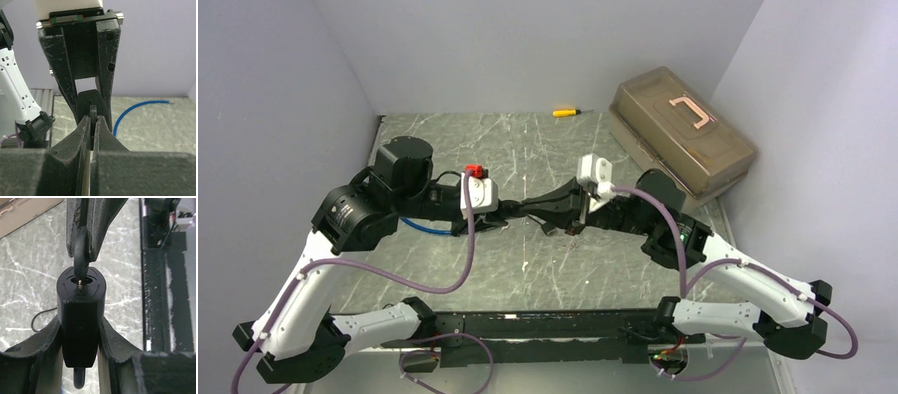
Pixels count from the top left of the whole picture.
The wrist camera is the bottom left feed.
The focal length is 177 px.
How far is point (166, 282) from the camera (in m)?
0.51
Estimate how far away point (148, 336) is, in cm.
48.0
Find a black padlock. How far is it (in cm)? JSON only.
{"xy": [80, 320], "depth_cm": 10.1}
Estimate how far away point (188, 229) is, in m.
0.53
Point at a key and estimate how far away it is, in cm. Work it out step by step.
Pixel: (80, 259)
Edge pixels: (81, 226), (81, 280)
Size in pixels = 280 - 226 = 54 px
Real size ≈ 2.8 cm
Depth = focal length * real size / size in pixels = 177 * 2.8 / 54 = 9.2 cm
